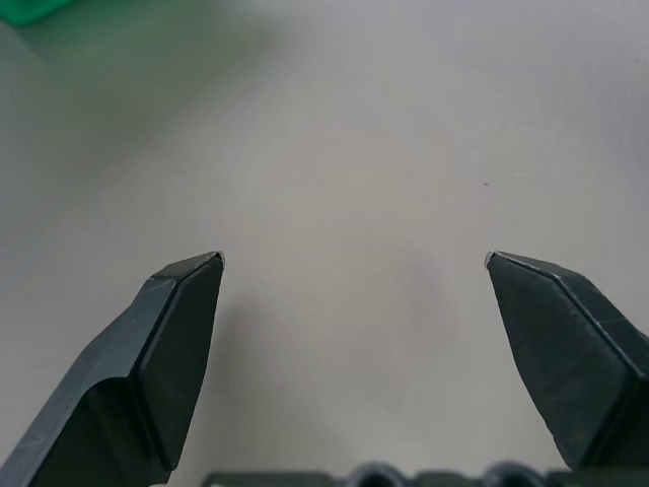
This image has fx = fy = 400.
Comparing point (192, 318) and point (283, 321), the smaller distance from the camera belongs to point (192, 318).
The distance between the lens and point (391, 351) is 115mm.
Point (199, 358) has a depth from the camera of 85mm.
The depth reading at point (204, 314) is 90mm.
